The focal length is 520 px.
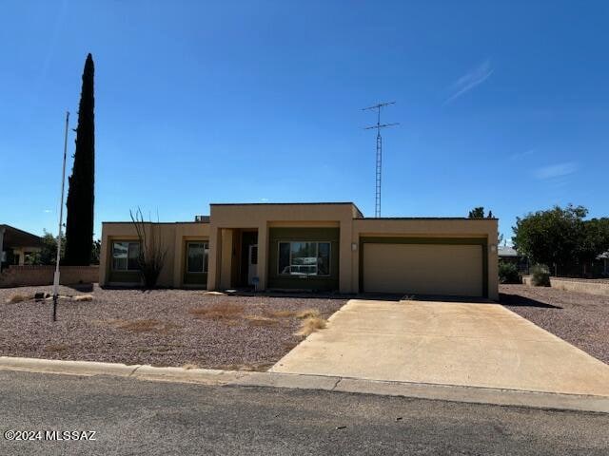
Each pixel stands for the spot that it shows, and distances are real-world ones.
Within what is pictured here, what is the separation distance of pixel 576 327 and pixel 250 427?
10231 millimetres

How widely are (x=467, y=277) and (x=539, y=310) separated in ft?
16.4

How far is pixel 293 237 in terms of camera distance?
74.6 ft

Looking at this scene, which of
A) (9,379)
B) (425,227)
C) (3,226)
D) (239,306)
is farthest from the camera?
(3,226)

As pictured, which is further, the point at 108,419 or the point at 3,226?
the point at 3,226

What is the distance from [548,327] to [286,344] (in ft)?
21.9

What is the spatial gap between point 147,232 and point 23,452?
2180cm

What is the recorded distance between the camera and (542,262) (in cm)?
4369

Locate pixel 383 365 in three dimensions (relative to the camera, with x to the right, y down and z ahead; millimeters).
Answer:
(1225, 2146, 8180)

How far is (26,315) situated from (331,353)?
8796mm

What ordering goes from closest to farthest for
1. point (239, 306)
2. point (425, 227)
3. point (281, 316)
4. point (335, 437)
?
point (335, 437) < point (281, 316) < point (239, 306) < point (425, 227)

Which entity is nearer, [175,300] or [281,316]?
[281,316]

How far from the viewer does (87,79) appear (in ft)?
101

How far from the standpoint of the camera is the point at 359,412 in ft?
19.0

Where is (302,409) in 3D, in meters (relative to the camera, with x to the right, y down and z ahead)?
(-0.03, 2.03, 5.84)

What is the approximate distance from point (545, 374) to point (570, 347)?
262cm

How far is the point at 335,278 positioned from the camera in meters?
22.3

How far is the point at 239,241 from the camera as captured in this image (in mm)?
25047

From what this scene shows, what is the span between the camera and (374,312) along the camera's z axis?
15242mm

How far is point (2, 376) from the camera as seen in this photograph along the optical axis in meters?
7.34

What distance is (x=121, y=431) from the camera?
16.3 ft

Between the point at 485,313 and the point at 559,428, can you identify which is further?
the point at 485,313

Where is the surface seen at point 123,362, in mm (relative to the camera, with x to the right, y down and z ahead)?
(-2832, 2103, 8188)
